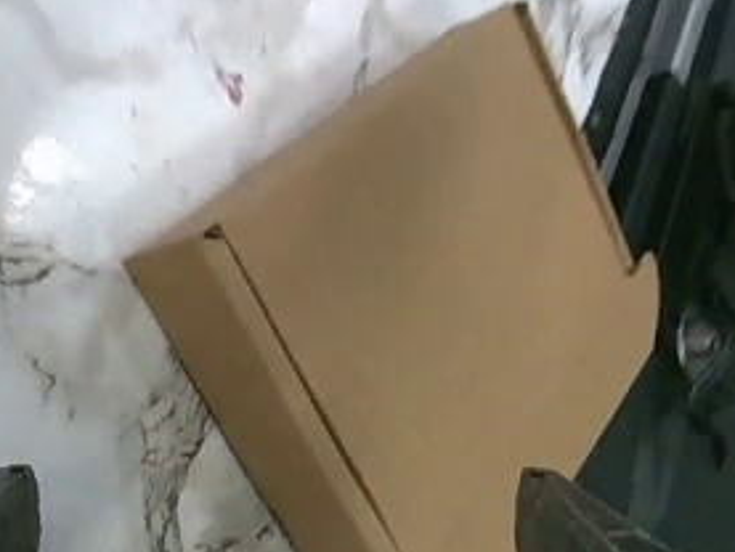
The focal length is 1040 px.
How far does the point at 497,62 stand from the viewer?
26.2 cm

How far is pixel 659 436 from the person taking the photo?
34.8cm

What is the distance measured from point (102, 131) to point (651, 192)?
0.739 ft

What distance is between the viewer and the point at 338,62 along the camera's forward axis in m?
0.258

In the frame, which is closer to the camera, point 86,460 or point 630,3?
point 86,460

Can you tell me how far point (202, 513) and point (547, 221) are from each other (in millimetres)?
117

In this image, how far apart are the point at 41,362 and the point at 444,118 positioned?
109 millimetres

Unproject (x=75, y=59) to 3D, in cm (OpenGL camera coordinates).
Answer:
(-5.6, 4.1, -20.0)

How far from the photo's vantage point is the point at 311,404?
0.197m

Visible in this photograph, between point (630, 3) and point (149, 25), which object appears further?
point (630, 3)

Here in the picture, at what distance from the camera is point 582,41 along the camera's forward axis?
0.353 m

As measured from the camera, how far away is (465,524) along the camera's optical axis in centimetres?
22.3

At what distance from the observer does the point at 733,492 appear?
0.384 meters

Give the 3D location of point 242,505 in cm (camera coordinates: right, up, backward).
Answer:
(-2.6, -4.8, -21.3)

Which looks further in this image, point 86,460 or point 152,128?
point 152,128

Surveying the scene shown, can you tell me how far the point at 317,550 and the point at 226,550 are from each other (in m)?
0.019

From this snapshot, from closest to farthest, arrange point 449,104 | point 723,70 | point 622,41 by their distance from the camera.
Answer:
1. point 449,104
2. point 622,41
3. point 723,70

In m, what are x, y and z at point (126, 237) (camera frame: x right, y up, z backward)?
(-0.047, 0.007, -0.202)

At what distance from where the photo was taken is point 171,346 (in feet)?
0.675

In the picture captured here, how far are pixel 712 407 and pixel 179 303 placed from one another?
0.782 ft

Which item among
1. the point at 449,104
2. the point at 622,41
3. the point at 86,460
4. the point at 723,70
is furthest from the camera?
the point at 723,70

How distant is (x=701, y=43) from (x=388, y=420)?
273 millimetres

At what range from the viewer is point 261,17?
0.788 ft
